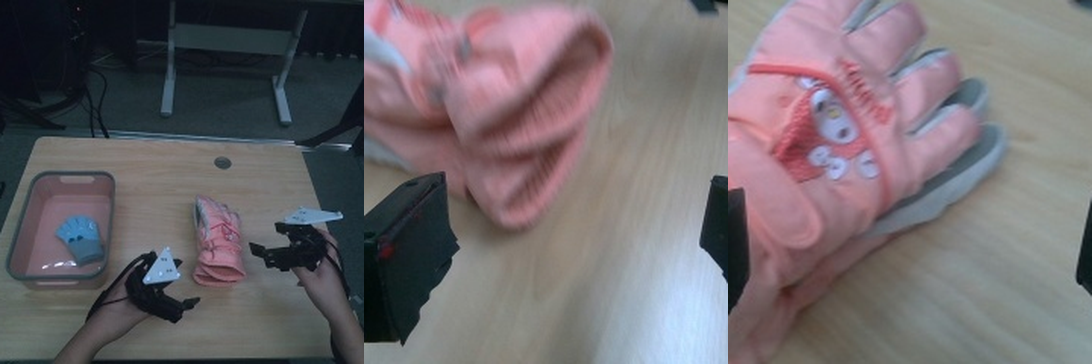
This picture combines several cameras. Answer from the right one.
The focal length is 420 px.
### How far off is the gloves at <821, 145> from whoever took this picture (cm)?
17.1 centimetres.

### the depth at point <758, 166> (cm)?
15.2 centimetres.

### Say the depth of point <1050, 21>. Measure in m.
0.333 metres.

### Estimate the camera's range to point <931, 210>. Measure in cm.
21.8 centimetres.

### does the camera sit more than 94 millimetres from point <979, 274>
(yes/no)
Yes.

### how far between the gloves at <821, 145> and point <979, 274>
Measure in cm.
10.6 centimetres.

